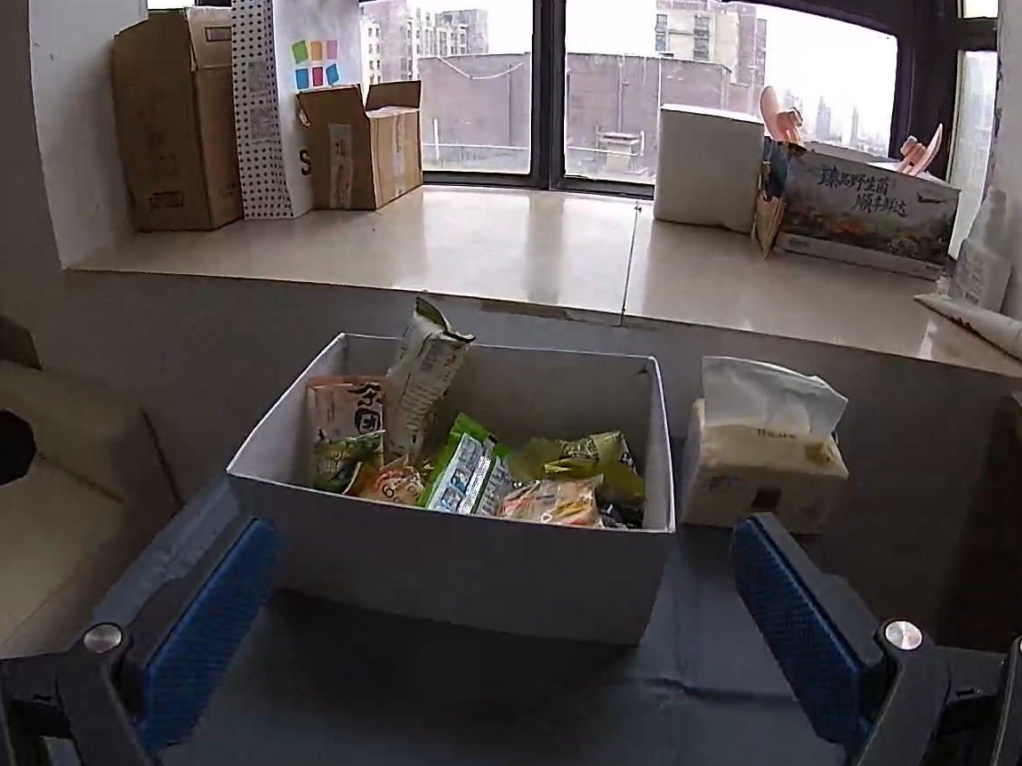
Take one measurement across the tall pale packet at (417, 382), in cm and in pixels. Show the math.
Actual span: about 5.1 cm
Opposite edges: (388, 369), (443, 395)
Span in the image = sqrt((443 - 388)^2 + (395 - 369)^2) = 61 px
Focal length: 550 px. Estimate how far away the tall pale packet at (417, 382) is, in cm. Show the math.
Depth = focal length * actual span / span in the image = 550 * 5.1 / 61 = 46.0 cm
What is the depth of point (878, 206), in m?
0.632
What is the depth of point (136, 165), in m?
0.790
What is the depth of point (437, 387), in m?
0.437
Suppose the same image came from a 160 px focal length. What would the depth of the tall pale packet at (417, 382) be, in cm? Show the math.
Depth = focal length * actual span / span in the image = 160 * 5.1 / 61 = 13.4 cm
